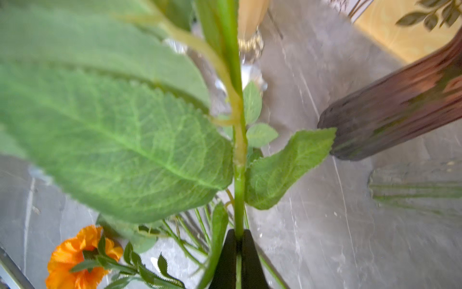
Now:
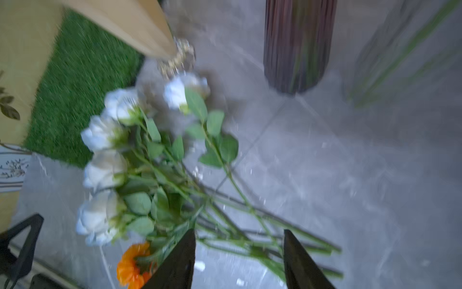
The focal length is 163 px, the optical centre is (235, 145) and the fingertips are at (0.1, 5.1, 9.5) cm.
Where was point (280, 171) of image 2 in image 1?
[288, 214]
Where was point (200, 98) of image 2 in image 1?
[259, 101]
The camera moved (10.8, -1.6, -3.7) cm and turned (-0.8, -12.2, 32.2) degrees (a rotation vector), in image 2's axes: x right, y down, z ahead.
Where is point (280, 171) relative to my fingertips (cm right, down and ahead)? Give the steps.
Same point in image 1: (288, 214)
Lens distortion: small
Corrected for the turn = (288, 214) rotated by (0.8, 12.2, -32.2) degrees = (361, 166)
Disparity in x = 361 - 280 = 81 px
Pixels from centre = 361 - 235 = 126 px
Depth = (focal length * move right - pixels from centre * move ahead) / disparity = (163 * 10.8 - 126 * (-3.7)) / 81 = (1760.4 - (-466.2)) / 81 = 2226.6 / 81 = 27.5 cm
Right of the camera ~ 7.5 cm
Down from the camera ~ 4.1 cm
From the fingertips = (right, down, depth) - fingertips = (7.5, 4.1, 27.5) - (0.1, 5.1, 9.5) = (7.4, -1.0, 18.0) cm
Between the fingers? no
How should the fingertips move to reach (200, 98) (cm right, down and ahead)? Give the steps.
Same point in image 1: (259, 101)
Lens distortion: small
Corrected for the turn = (259, 101) rotated by (0.8, 12.2, -32.2) degrees = (265, 81)
Disparity in x = 265 - 200 = 65 px
Pixels from centre = 265 - 235 = 30 px
Depth = (focal length * move right - pixels from centre * move ahead) / disparity = (163 * 10.8 - 30 * (-3.7)) / 65 = (1760.4 - (-111)) / 65 = 1871.4 / 65 = 28.8 cm
Right of the camera ~ -6.4 cm
Down from the camera ~ -7.8 cm
From the fingertips = (right, down, depth) - fingertips = (-6.4, -7.8, 28.8) - (0.1, 5.1, 9.5) = (-6.5, -12.9, 19.3) cm
Between the fingers? no
